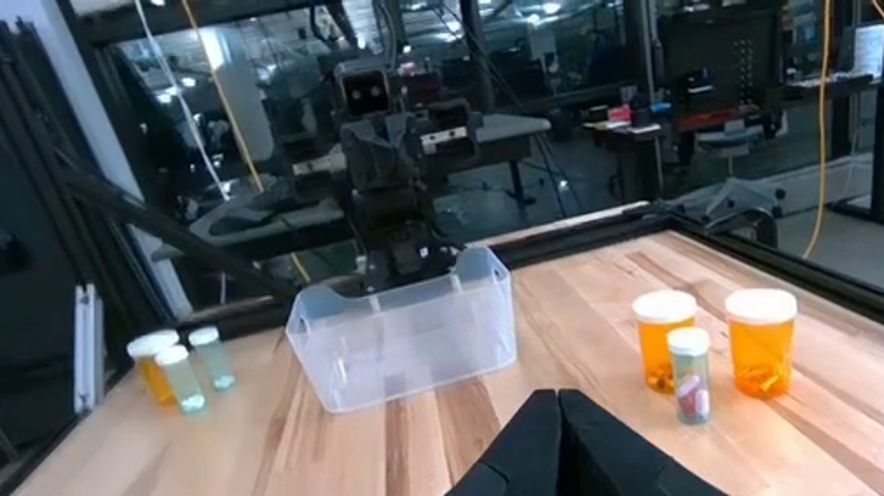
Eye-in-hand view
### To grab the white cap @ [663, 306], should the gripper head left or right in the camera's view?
right

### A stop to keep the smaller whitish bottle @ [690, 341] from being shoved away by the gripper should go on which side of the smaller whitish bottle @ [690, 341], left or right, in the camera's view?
right

